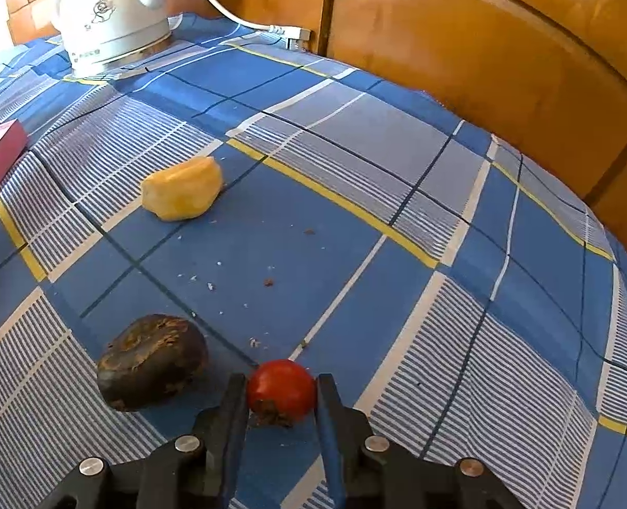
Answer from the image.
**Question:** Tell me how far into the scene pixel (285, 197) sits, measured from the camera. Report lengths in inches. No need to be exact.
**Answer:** 8 inches

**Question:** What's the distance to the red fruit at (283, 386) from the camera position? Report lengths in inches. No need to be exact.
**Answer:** 4 inches

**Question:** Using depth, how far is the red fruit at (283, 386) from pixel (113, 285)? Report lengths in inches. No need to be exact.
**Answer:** 4 inches

